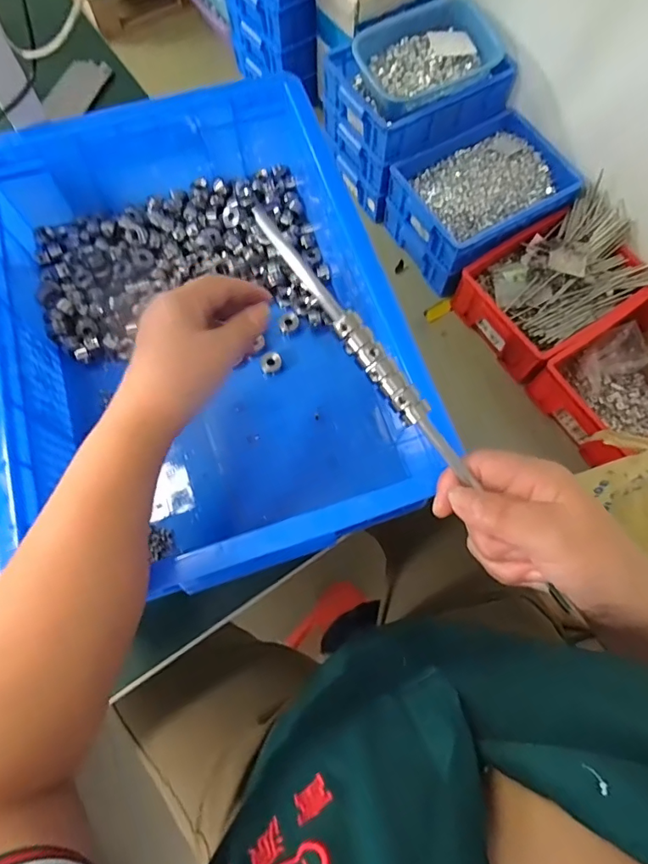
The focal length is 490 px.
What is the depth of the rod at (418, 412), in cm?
29.5
